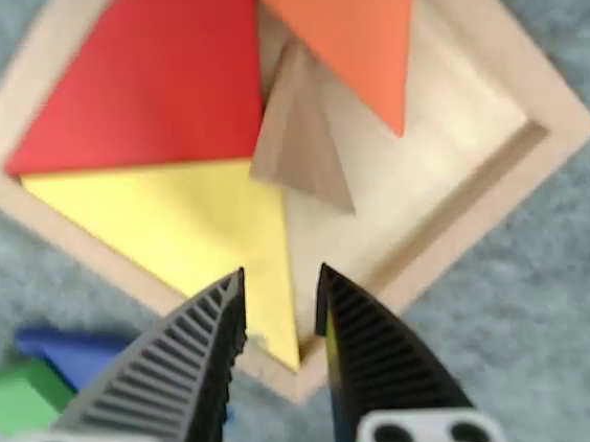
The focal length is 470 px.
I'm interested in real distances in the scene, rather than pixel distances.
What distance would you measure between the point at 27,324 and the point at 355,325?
0.12m

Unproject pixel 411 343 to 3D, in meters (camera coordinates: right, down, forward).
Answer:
(0.024, 0.025, 0.098)

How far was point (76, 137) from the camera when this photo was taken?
0.13 metres

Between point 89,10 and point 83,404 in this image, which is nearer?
point 83,404

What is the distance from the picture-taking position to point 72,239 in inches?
5.56

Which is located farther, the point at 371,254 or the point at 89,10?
the point at 371,254

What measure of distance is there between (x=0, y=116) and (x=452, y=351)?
0.16 metres

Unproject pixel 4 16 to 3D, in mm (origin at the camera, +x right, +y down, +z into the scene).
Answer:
(-77, -54, 125)

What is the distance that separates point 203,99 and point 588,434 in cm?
19.2

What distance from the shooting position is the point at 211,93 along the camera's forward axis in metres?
0.12

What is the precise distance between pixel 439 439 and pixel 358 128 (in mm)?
87

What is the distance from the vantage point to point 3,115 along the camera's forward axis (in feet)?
0.41

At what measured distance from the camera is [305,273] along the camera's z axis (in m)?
0.15

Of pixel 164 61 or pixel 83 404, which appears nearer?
pixel 83 404

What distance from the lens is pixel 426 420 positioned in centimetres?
7.6

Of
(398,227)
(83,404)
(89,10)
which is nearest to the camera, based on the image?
(83,404)

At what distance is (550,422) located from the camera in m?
0.18

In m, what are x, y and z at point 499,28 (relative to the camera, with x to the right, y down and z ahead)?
(0.053, -0.050, 0.125)

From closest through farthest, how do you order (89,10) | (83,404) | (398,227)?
(83,404) → (89,10) → (398,227)

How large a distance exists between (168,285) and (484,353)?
0.11 metres

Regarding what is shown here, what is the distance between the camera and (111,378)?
0.289 feet

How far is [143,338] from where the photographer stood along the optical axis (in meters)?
0.10

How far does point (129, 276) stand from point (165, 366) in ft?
0.20
